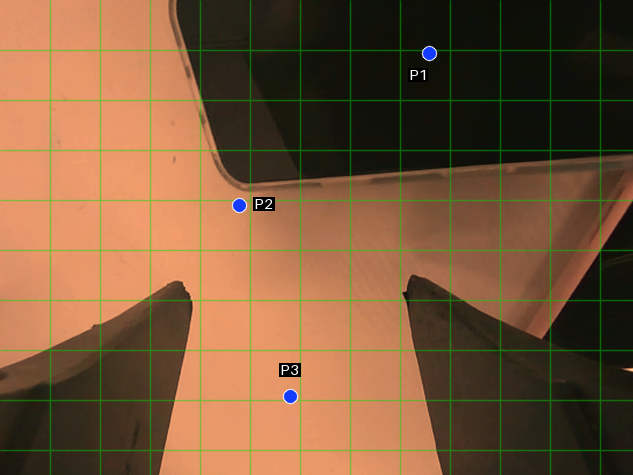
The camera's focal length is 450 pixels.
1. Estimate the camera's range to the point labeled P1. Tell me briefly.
Estimated at 11.6 centimeters.
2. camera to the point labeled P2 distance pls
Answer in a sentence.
Its depth is about 18.8 centimeters.
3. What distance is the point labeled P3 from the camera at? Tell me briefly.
About 23.6 centimeters from the camera.
